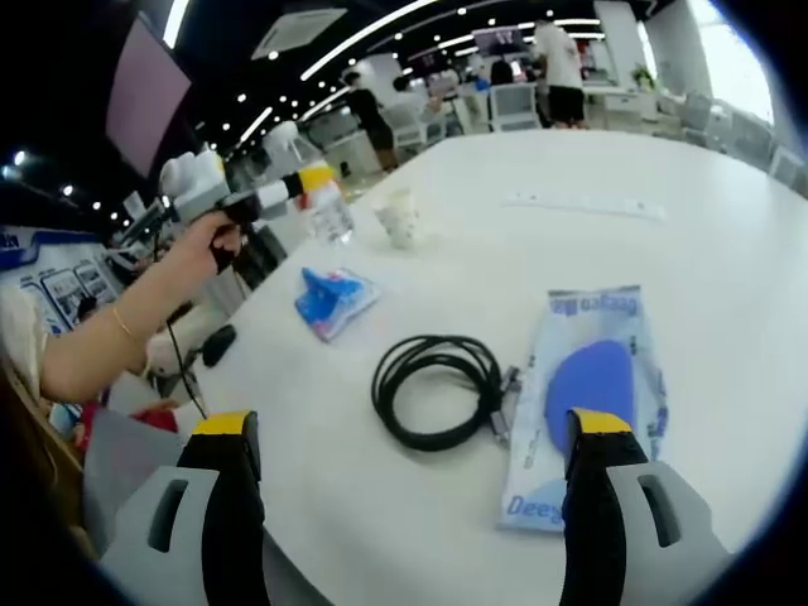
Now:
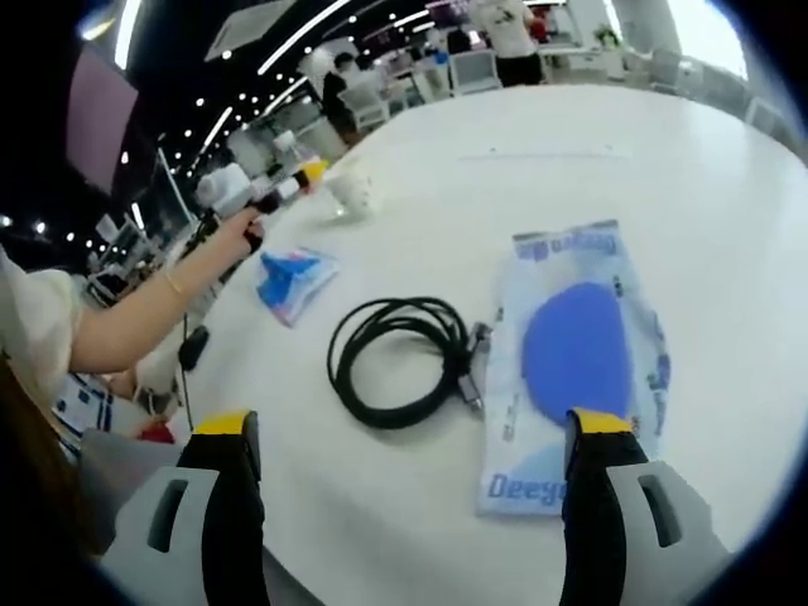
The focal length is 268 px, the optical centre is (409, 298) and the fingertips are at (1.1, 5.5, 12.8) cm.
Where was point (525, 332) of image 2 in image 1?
[551, 378]
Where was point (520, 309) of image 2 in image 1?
[549, 358]
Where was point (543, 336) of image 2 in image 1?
[566, 383]
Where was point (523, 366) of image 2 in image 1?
[546, 407]
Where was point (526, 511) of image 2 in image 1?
[537, 527]
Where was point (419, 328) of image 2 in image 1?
[459, 366]
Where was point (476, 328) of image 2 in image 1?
[510, 371]
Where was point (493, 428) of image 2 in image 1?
[516, 457]
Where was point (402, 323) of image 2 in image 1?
[444, 359]
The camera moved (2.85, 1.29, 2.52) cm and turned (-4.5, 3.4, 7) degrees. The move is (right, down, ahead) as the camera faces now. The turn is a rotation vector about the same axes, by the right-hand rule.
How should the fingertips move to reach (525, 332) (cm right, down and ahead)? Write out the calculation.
In image 1: (551, 378)
Lens distortion: too large to triangulate
Depth: about 17.3 cm
Right of the camera: about 8.1 cm
Down from the camera: about 2.4 cm
From the fingertips = (right, down, depth) - fingertips = (8.1, 2.4, 17.3) - (1.1, 5.5, 12.8) = (7.0, -3.1, 4.5) cm
Between the fingers? no
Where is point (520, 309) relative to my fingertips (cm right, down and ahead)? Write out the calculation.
In image 1: (549, 358)
Lens distortion: too large to triangulate
Depth: about 18.2 cm
Right of the camera: about 8.1 cm
Down from the camera: about 0.9 cm
From the fingertips = (right, down, depth) - fingertips = (8.1, 0.9, 18.2) - (1.1, 5.5, 12.8) = (7.0, -4.6, 5.4) cm
Between the fingers? no
